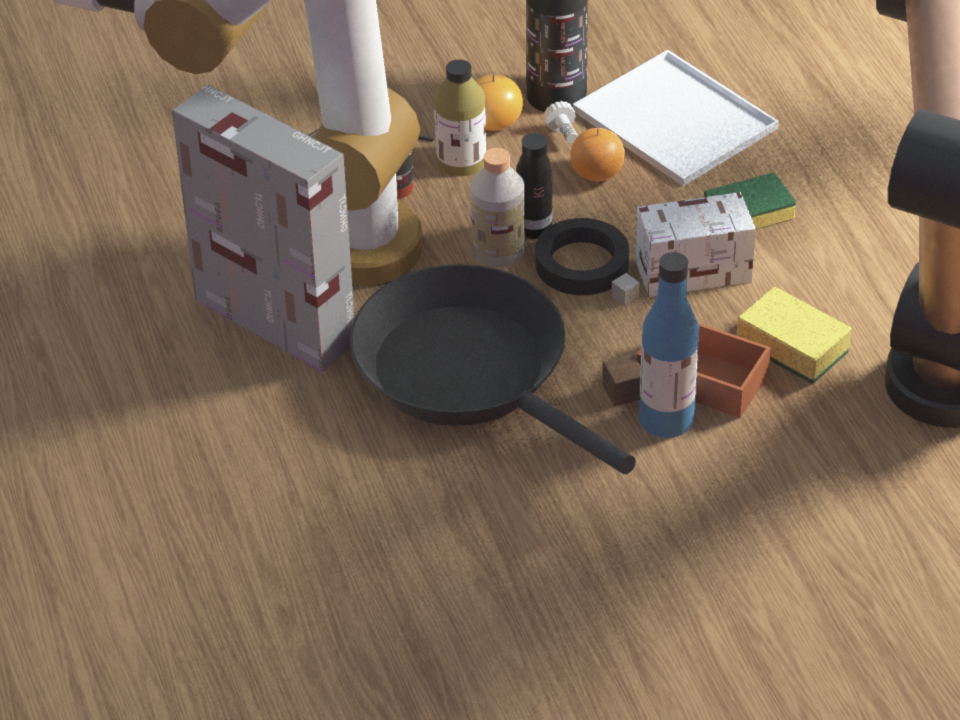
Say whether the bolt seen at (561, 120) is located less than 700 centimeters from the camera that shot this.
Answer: yes
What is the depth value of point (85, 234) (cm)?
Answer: 313 centimeters
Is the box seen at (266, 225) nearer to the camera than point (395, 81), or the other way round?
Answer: the box seen at (266, 225)
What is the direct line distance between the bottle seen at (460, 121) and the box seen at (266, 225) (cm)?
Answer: 37 centimeters
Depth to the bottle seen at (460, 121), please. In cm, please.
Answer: 313 centimeters
